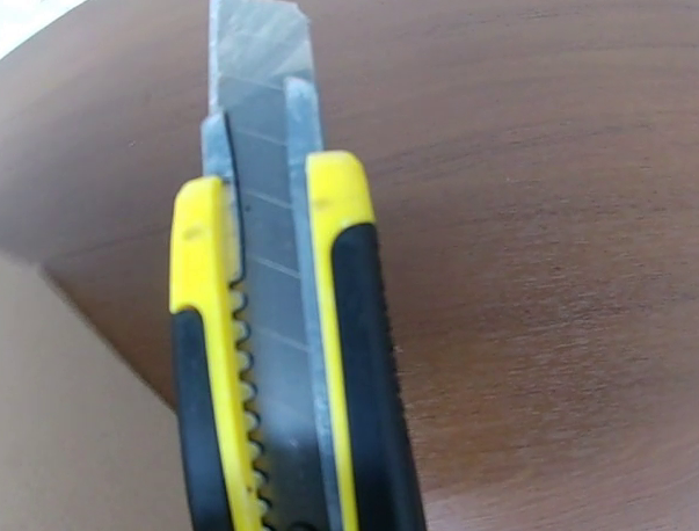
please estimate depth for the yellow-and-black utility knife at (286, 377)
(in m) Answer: It's roughly 0.062 metres from the lens.
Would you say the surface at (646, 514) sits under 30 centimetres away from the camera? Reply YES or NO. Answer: YES
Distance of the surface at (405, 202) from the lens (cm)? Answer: The depth is 20.8 centimetres.
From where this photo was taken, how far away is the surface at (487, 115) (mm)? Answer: It's 211 millimetres away.
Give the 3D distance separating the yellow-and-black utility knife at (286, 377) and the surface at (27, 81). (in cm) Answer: Looks like 43.5 centimetres.
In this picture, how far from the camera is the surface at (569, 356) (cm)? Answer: Somewhere near 17.2 centimetres.
